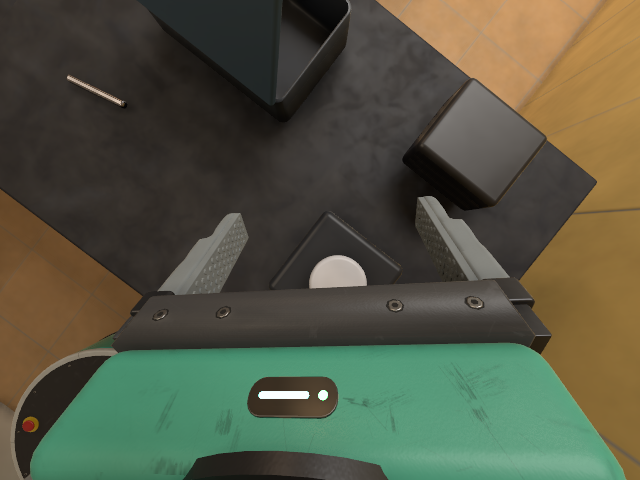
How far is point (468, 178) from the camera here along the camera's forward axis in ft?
0.727

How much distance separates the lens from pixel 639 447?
0.227m

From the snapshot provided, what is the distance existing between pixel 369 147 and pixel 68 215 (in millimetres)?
358

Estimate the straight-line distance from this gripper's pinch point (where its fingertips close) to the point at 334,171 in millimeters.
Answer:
147

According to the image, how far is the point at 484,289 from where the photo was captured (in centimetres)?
7.1

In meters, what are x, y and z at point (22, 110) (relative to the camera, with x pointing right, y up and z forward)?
(-0.340, 0.148, 0.289)

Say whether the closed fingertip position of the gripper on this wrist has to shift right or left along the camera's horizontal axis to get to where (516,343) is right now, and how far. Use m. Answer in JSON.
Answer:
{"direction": "right", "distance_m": 0.042}

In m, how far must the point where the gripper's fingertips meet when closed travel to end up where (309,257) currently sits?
0.112

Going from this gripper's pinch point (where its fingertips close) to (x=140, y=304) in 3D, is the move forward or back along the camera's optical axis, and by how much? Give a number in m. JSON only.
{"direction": "back", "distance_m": 0.066}

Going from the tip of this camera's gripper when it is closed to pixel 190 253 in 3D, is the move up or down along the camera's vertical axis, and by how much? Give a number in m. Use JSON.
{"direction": "down", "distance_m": 0.021}

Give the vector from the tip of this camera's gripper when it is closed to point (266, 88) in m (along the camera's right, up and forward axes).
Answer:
(-0.051, 0.118, 0.056)

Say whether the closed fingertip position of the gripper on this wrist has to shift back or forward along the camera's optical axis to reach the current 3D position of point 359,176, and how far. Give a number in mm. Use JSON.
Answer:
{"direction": "forward", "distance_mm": 131}

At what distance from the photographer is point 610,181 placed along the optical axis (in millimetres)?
439

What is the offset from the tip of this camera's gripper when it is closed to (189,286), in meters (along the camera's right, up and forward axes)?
(-0.061, -0.034, -0.055)

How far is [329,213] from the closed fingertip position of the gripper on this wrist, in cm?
10.8

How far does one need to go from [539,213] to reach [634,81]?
0.596 meters

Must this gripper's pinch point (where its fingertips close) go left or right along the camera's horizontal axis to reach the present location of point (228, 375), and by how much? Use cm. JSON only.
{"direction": "left", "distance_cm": 2.6}

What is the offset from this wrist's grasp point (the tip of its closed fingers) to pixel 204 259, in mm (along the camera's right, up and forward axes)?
(-62, -23, -39)

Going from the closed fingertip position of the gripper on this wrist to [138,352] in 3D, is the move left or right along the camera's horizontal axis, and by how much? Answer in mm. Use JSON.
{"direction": "left", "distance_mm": 54}

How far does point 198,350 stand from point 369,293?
49mm
